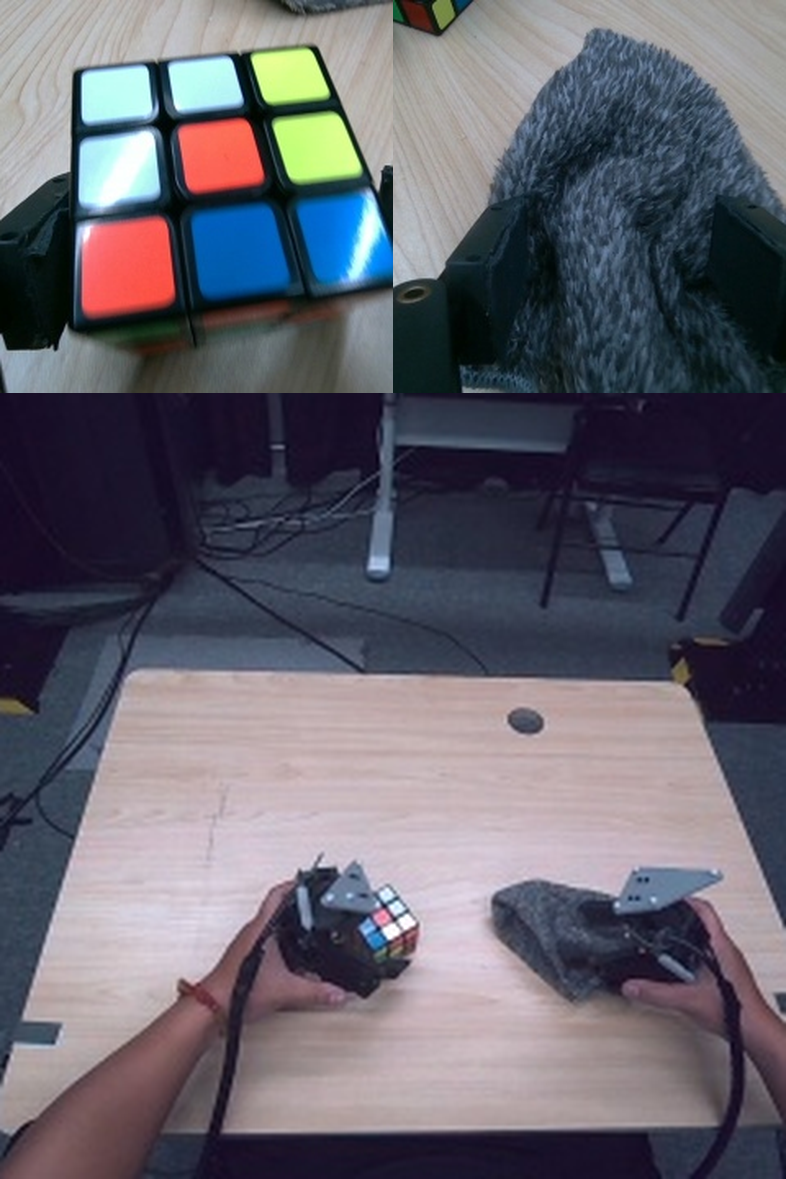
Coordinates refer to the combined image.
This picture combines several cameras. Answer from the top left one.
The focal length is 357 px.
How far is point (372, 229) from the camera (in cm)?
6.9
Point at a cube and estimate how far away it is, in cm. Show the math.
Pixel: (220, 179)
Edges: (71, 215), (370, 183)
Apparent size = sqrt((370 - 71)^2 + (215 - 183)^2) = 301 px
Real size: about 6.1 cm
Distance from the camera = focal length * real size / apparent size = 357 * 6.1 / 301 = 7.2 cm
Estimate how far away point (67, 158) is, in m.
0.133
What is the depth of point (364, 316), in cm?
11.0
